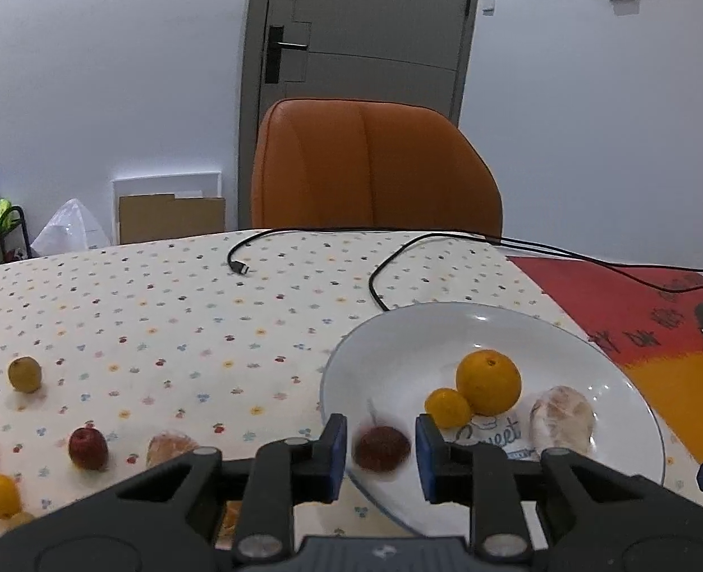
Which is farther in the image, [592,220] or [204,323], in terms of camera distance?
[592,220]

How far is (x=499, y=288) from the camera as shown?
1.393ft

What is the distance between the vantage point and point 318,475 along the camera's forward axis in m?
0.095

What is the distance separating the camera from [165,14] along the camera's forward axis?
1.220 metres

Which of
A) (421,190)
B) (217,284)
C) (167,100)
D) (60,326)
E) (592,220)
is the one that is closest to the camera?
(60,326)

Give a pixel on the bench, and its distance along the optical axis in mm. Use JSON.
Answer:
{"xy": [164, 315], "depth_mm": 328}

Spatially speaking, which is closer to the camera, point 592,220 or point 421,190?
point 421,190

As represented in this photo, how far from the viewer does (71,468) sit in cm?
18.6

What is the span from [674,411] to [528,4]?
4.599ft

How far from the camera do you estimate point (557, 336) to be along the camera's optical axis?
0.930ft

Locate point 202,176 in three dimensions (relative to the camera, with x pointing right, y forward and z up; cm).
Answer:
(-58.9, 154.5, 43.8)

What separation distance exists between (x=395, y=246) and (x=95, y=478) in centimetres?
39.3

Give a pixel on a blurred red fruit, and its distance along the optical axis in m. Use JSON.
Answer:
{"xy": [381, 448], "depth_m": 0.131}

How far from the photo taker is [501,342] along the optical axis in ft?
0.958

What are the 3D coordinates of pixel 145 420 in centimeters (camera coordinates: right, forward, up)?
(-13.0, 22.8, -8.0)

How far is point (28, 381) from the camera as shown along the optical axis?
0.225 meters

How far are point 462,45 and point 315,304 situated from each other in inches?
63.50

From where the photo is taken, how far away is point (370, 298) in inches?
14.83

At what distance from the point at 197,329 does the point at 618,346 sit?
1.270 ft
